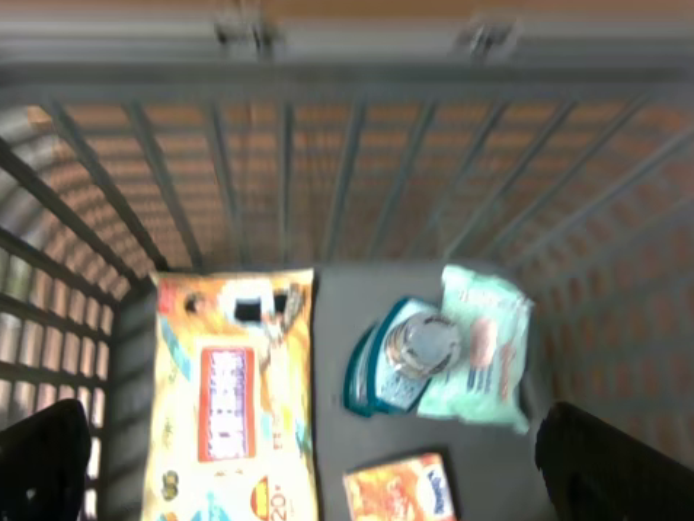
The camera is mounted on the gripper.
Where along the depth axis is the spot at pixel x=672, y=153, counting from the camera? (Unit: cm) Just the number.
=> 26
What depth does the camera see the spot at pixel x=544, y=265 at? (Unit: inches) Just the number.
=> 16
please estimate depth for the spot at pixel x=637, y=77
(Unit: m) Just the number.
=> 0.23
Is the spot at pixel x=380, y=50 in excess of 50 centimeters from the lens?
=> no
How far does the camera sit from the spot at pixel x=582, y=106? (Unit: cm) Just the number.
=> 25
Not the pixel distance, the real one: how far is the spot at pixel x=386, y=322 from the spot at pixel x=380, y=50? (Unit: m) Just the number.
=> 0.19
